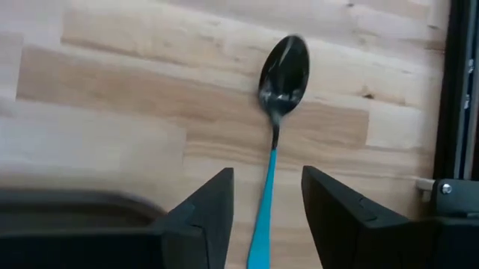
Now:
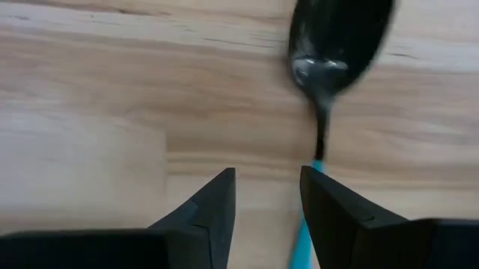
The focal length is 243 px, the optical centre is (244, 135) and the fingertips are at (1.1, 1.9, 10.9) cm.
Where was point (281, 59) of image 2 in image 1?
[254, 94]
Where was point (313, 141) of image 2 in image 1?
[270, 140]
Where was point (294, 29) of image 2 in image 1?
[262, 77]
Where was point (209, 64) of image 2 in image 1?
[216, 94]
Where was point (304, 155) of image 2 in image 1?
[265, 148]
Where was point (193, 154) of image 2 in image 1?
[201, 144]
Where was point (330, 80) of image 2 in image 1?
[280, 106]
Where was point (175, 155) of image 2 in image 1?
[191, 144]
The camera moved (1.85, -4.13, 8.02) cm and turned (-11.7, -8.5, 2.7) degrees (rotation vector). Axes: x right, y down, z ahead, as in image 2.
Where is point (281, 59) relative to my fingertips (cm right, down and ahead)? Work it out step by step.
In image 1: (254, 94)
Lens distortion: small
With the camera's turn undone = (254, 94) rotated by (11.7, 8.5, -2.7) degrees = (289, 38)
Shift in y = 38 − 59 = -21 px
Pixels from centre = 38 − 135 = -97 px
Depth = (focal length × move down − pixels from centre × move ahead) / shift = (243 × (-4.13) − (-97) × 8.02) / (-21) = (-1003.59 − (-777.94)) / (-21) = -225.65 / (-21) = 10.7 cm
Right of the camera = (x − centre x) × depth / focal length = (281 − 244) × 10.7 / 243 = 1.6 cm
Down from the camera = (y − centre y) × depth / focal length = (59 − 135) × 10.7 / 243 = -3.3 cm
Offset = (right, down, depth) − fingertips = (1.6, -3.3, 10.7) − (1.1, 1.9, 10.9) = (0.5, -5.2, -0.2) cm
If I closed now, would that point be between the fingertips? no
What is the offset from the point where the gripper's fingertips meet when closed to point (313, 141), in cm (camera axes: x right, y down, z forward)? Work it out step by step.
In image 1: (270, 140)
Lens distortion: small
With the camera's turn undone = (270, 140) rotated by (11.7, 8.5, -2.7) degrees = (307, 87)
Shift in y = 87 − 141 = -54 px
Pixels from centre = 87 − 135 = -48 px
Depth = (focal length × move down − pixels from centre × move ahead) / shift = (243 × (-4.13) − (-48) × 8.02) / (-54) = (-1003.59 − (-384.96)) / (-54) = -618.63 / (-54) = 11.5 cm
Right of the camera = (x − centre x) × depth / focal length = (313 − 244) × 11.5 / 243 = 3.3 cm
Down from the camera = (y − centre y) × depth / focal length = (141 − 135) × 11.5 / 243 = 0.3 cm
Offset = (right, down, depth) − fingertips = (3.3, 0.3, 11.5) − (1.1, 1.9, 10.9) = (2.2, -1.6, 0.6) cm
If I closed now, would that point be between the fingertips? maybe
